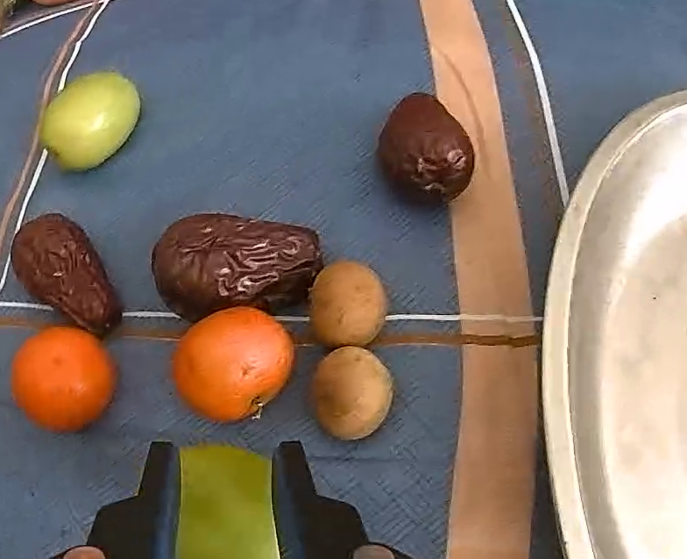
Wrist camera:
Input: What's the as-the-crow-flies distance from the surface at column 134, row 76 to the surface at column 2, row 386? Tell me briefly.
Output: About 6.5in.
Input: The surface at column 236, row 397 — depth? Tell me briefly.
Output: Around 5.8in.
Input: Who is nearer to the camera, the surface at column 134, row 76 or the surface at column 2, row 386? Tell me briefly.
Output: The closer one is the surface at column 2, row 386.
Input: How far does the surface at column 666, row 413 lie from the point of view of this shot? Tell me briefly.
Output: Close to 6.0in.
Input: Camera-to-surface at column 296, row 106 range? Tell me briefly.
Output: The surface at column 296, row 106 sits about 8.7in away.
